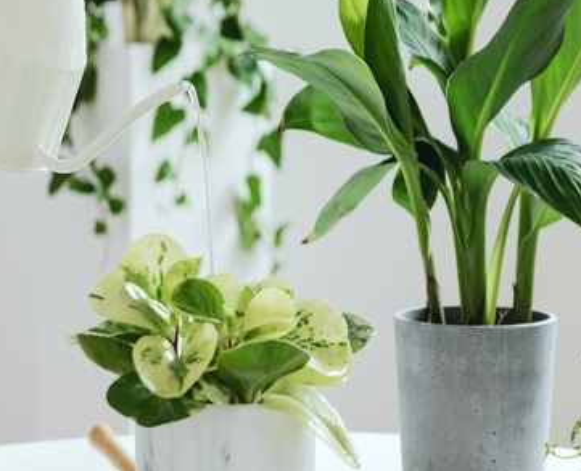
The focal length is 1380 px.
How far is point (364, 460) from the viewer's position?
1.48 meters

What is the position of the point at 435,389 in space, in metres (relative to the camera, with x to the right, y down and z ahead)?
(0.14, 0.15, 1.32)

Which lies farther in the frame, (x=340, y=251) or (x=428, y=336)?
(x=340, y=251)

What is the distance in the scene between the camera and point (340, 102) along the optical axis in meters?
1.28

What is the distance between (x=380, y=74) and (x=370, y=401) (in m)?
1.75

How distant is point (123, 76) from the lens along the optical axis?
8.12 ft

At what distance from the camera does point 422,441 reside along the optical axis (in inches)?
52.2

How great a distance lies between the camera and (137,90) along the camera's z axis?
2.47 meters

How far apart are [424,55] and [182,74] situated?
124cm

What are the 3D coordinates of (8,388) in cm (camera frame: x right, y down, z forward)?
(-55, 30, 268)

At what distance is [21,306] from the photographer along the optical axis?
2.67 m

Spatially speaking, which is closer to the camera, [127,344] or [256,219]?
[127,344]

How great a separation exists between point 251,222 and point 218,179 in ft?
0.37

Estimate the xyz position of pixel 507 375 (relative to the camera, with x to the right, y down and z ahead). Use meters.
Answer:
(0.20, 0.13, 1.30)

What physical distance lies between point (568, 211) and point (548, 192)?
25 millimetres

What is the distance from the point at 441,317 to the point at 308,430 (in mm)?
451

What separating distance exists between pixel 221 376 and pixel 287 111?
512 mm

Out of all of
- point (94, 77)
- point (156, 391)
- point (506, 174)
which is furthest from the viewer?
point (94, 77)

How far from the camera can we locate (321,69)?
1236 millimetres

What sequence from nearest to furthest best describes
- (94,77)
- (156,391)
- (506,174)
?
1. (156,391)
2. (506,174)
3. (94,77)

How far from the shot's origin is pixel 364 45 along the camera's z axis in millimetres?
1284

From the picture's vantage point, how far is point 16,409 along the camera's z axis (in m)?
2.69
